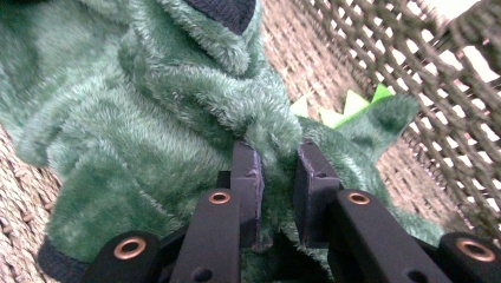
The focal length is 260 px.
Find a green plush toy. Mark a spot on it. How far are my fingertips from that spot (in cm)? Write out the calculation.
Where the fingertips would meet: pixel (272, 158), depth: about 11.4 cm
Green plush toy: pixel (181, 86), depth: about 9.4 cm
Ahead = object depth - fingertip depth = 9.4 - 11.4 = -2.0 cm
Right of the fingertips: about -3.5 cm
Down from the fingertips: about -2.8 cm
Distance = sqrt(ahead^2 + right^2 + down^2) = sqrt((-2.0)^2 + (-3.5)^2 + (-2.8)^2) = 4.9 cm
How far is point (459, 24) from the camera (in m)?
0.106
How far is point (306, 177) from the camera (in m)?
0.079
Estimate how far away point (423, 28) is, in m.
0.120
